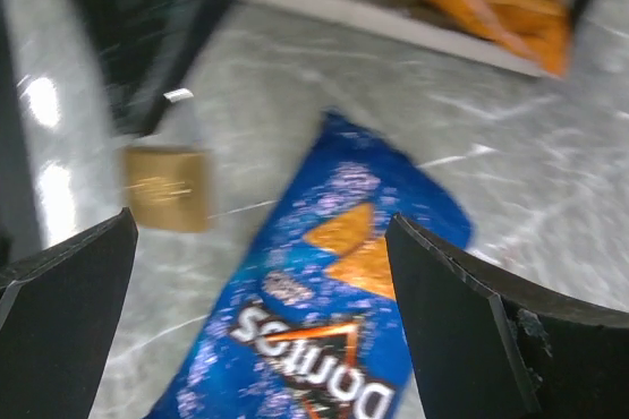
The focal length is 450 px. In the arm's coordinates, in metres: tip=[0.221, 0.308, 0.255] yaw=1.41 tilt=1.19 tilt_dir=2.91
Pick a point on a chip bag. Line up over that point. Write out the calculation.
Chip bag: pixel (297, 360)
Where the gripper would land: (220, 278)
Gap right in the image ≈ 0.060 m
Gap up in the image ≈ -0.061 m
Image right, in the arm's axes = (cos(yaw), sin(yaw)) = (cos(1.41), sin(1.41)) = (0.160, 0.987)
Image up, in the arm's axes = (-sin(yaw), cos(yaw)) = (-0.987, 0.160)
Move = gap right * image right + gap up * image up = 0.060 * (0.160, 0.987) + (-0.061) * (-0.987, 0.160) = (0.070, 0.049) m
New position = tip + move = (0.221, 0.308) + (0.070, 0.049) = (0.291, 0.357) m
Length of the move = sqrt(0.070^2 + 0.049^2) = 0.085 m
Lined up already (within 0.02 m)? 0.085 >= 0.02, so no
